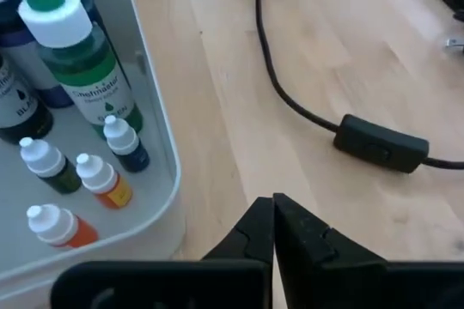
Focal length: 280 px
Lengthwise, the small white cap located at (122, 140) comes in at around 2.5 centimetres.
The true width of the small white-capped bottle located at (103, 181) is 1.7 centimetres.
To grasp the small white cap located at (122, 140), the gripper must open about 1.5 centimetres.
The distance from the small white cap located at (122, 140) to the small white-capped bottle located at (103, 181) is 2.6 centimetres.
